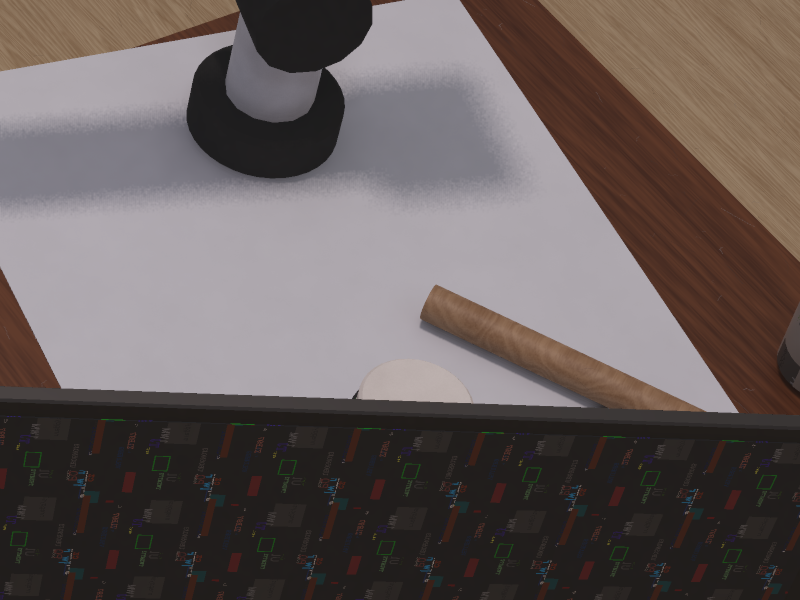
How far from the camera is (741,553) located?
1.226 m

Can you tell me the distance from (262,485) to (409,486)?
6.0 centimetres

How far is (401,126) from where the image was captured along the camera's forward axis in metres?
1.991

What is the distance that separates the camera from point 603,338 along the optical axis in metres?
1.891

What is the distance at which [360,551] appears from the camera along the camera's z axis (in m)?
1.192

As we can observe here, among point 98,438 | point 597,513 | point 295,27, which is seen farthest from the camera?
point 295,27

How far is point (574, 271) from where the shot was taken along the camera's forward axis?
192.8 cm

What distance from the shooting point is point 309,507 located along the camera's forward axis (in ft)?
3.823

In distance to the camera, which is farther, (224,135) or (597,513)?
(224,135)

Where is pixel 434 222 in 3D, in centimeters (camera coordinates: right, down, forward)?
(2.3, -5.2, 193.3)

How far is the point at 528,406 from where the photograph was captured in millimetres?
1146

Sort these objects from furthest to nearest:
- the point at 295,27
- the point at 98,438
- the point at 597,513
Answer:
the point at 295,27 → the point at 597,513 → the point at 98,438

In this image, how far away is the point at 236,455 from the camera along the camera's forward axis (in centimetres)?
113.5

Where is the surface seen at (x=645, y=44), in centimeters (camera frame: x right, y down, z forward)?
(28.2, -29.3, 329.4)

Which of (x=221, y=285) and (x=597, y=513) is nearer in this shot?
(x=597, y=513)

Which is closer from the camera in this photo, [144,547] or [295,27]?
[144,547]

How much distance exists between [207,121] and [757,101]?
4.789 feet

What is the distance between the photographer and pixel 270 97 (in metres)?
1.900

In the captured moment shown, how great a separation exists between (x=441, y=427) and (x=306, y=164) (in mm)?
806

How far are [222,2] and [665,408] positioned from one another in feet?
4.832

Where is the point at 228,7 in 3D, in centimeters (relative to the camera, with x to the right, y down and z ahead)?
(-19.1, -32.5, 319.2)

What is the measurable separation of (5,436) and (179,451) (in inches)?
2.72

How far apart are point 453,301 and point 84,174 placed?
0.261 meters
